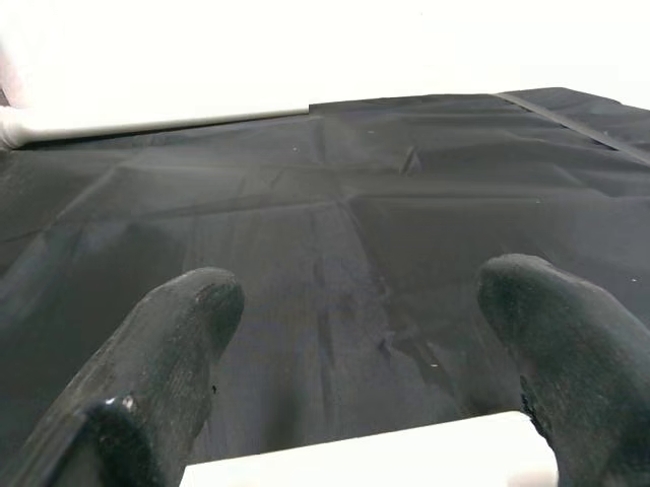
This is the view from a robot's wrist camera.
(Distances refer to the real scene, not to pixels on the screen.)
The point at (196,397) lies at a distance from the point at (301,103) of about 21.8 inches.
The Euclidean distance from the point at (508,295) to the point at (482,280) measures 0.4 inches.
In camera coordinates, the point at (508,295) has a depth of 3.5 inches.
